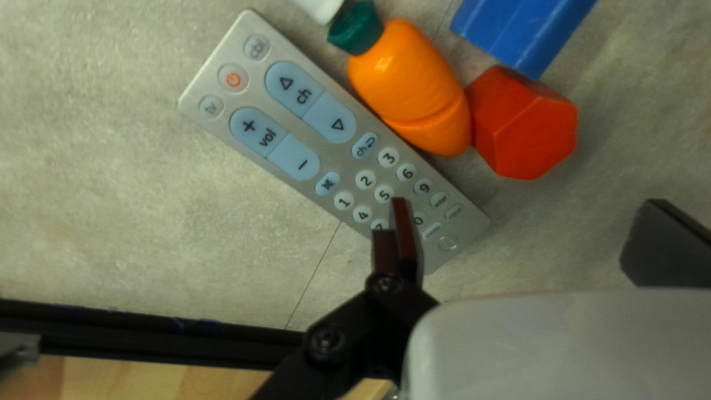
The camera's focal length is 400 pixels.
Distance, the carrot seen at (x=411, y=85) to the remote seen at (x=284, y=141), in mm?
=> Close to 55 millimetres.
The remote: how wide, in mm?
=> Looks like 47 millimetres.
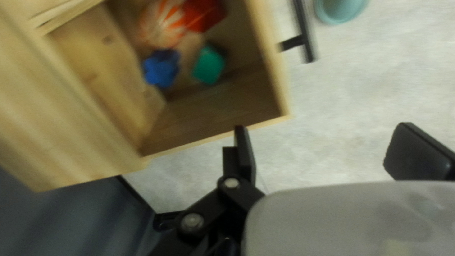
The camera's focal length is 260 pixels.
Distance, the open drawer seen at (x=274, y=66) to the green block seen at (x=208, y=65), in mm?
=> Close to 141 millimetres.
The green block: how wide, in mm?
=> Looks like 35 millimetres.
